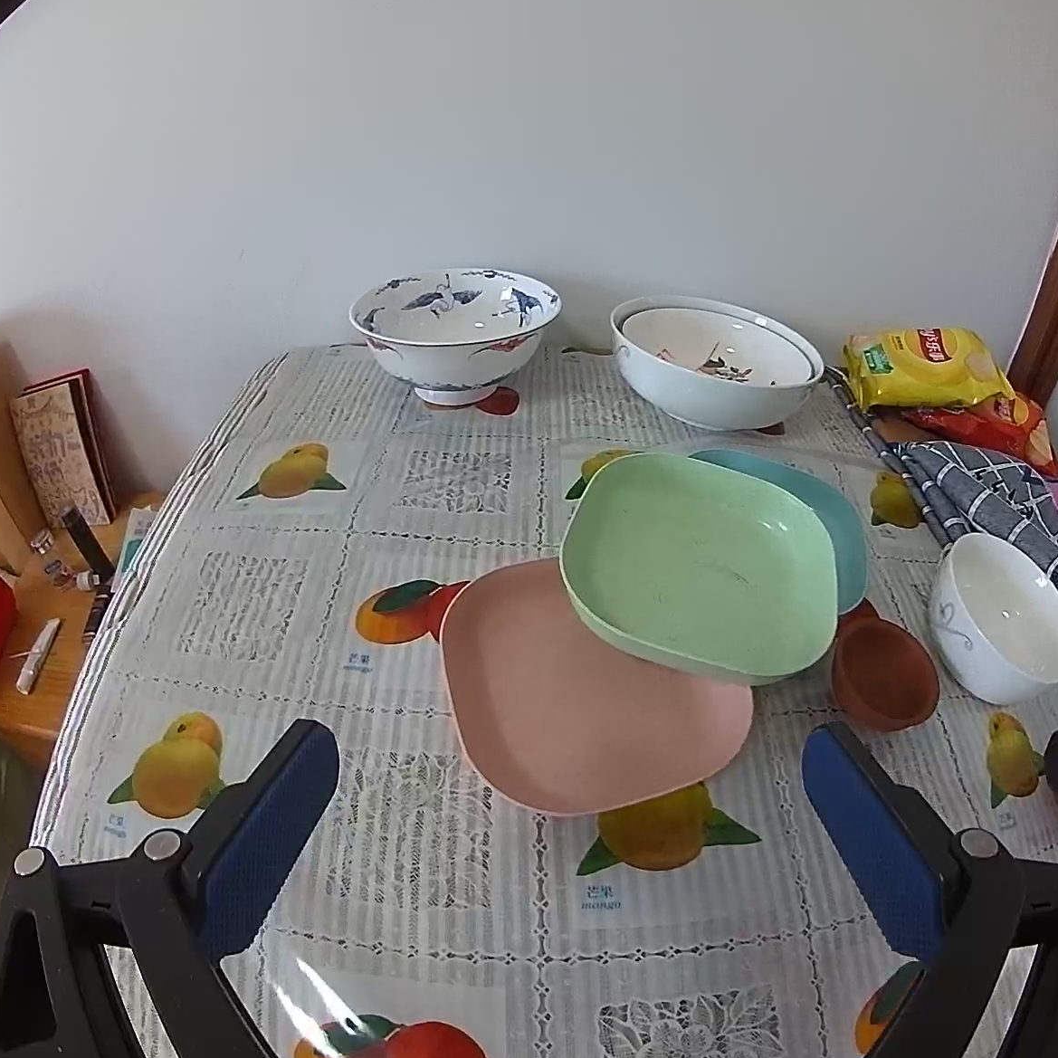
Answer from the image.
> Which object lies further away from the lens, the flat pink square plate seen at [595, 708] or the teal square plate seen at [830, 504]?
teal square plate
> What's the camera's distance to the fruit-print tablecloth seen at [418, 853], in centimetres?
22
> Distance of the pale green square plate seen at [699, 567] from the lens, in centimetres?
30
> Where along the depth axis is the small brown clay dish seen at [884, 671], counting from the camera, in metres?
0.28
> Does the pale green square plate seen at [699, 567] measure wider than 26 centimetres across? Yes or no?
no
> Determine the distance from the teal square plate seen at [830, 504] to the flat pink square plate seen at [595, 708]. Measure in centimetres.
23
